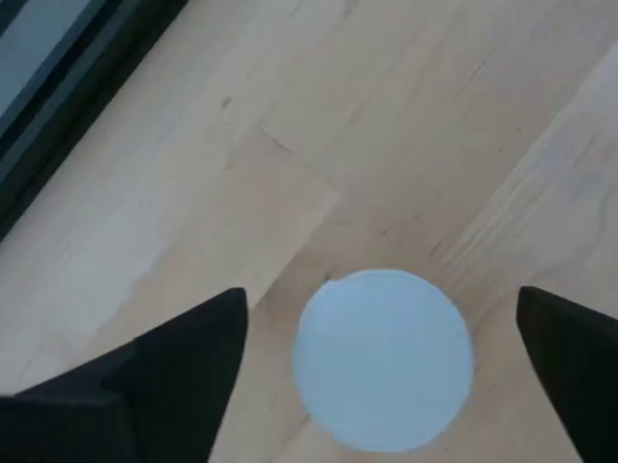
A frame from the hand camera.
does the surface at 502,354 sit closer to the lens than the surface at 66,232 does
Return a boolean. True
What distance is the surface at 363,62 from the camera at? (in m) The camera sees the surface at 363,62 at a depth of 0.170 m.
How far is the surface at 590,255 from where the picture was taken? (in m) The estimated depth of the surface at 590,255 from the camera is 0.146 m.
Give the 3D distance separating the surface at 66,232 and the surface at 502,354. (in m) The actual distance between the surface at 66,232 and the surface at 502,354 is close to 0.191 m.
